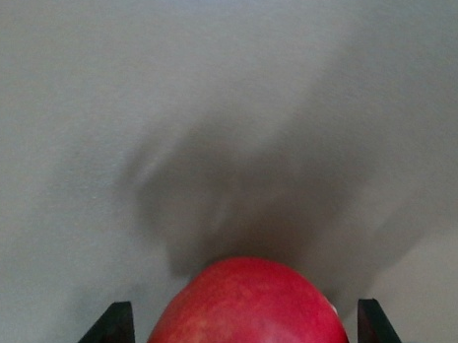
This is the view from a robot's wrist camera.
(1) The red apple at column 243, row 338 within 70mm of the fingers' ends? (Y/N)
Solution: Y.
